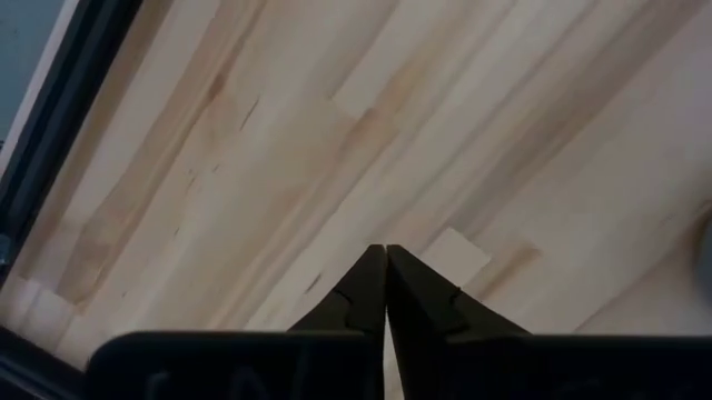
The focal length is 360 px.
Question: Which sits closer to the camera, the point at column 596, row 79 or the point at column 335, row 296, in this frame?
Answer: the point at column 335, row 296

Question: Distance from the point at column 587, row 203 to the point at column 70, row 335? Roughly is fine. Write numbers in words.
Answer: seventeen inches

Question: Measure how far the point at column 335, row 296 and the point at column 145, row 201 are from each other. Roughly is fine. Write numbers in words.
Answer: ten inches

Question: How far are the point at column 555, row 77 and the point at column 203, row 150 from each other? Roughly is fine. Write numbers in words.
Answer: nine inches

Question: Do you think the point at column 555, row 77 or the point at column 70, row 335 is closer to the camera?
Answer: the point at column 555, row 77

